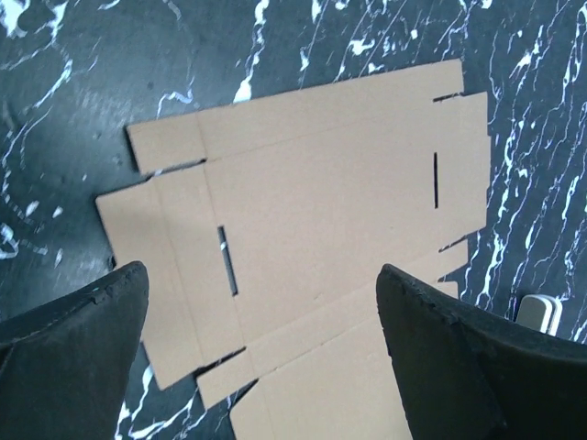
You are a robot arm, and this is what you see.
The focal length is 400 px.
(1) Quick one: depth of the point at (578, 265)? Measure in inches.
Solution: 20.8in
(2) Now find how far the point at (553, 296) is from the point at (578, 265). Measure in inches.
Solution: 2.4in
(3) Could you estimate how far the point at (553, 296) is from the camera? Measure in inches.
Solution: 19.9in
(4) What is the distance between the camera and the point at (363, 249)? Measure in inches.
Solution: 12.4in
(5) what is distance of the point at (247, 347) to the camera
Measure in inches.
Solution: 10.7in
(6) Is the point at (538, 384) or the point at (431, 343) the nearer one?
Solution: the point at (538, 384)
